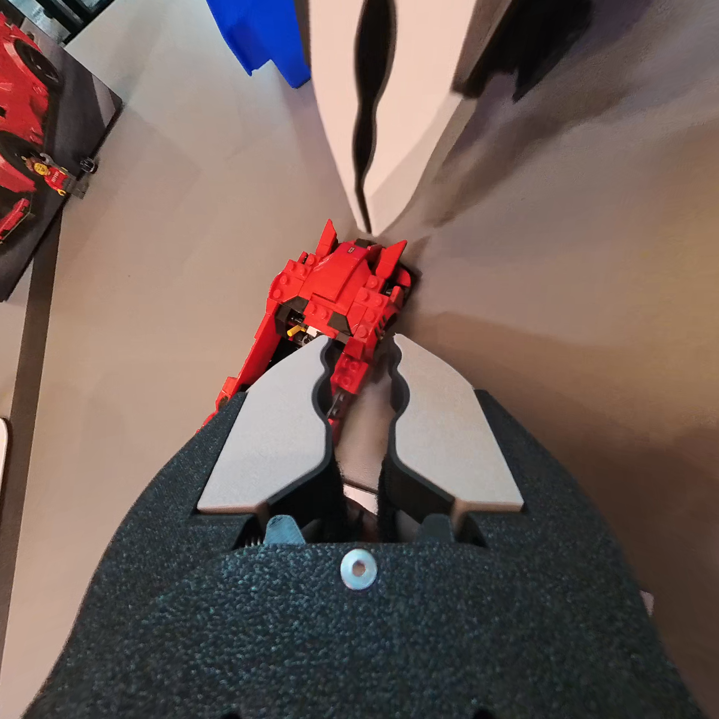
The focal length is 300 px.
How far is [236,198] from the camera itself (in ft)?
0.75

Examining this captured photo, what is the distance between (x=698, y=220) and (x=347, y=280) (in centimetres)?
14.5

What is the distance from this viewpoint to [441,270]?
158 mm

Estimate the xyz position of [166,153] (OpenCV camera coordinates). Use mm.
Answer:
(-175, -187, 273)

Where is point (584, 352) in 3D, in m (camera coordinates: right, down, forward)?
(0.095, -0.003, 0.128)

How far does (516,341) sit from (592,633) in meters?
0.11

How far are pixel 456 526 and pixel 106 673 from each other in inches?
2.36

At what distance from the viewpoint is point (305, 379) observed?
10.0cm

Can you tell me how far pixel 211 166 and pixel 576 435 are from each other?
307 mm

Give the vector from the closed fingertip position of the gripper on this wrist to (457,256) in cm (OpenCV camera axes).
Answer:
(5.1, -4.4, 1.1)

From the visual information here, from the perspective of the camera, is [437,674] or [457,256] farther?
[457,256]

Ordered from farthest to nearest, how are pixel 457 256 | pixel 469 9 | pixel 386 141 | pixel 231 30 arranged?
pixel 231 30, pixel 457 256, pixel 386 141, pixel 469 9

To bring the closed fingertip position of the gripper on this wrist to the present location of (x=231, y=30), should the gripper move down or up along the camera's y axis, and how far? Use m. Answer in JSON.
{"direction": "up", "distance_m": 0.187}

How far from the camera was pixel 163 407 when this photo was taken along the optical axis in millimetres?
218

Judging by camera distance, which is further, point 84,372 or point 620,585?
point 84,372

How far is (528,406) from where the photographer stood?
132 mm

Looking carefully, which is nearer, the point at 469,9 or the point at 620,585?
the point at 620,585

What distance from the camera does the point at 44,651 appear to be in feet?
0.72

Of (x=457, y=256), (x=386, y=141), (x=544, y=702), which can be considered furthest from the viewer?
(x=457, y=256)

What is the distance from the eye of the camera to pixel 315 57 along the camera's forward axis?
0.10 metres

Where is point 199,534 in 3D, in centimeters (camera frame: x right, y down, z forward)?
(-3.1, 3.4, 5.8)

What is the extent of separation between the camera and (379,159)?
105mm

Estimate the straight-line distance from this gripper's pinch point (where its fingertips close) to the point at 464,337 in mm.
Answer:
52

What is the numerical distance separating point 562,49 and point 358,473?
6.73 inches

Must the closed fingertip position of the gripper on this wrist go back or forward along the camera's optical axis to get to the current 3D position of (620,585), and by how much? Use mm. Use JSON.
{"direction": "back", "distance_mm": 94}

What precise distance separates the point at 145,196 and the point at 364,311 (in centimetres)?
26.8

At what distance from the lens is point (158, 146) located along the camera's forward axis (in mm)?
280
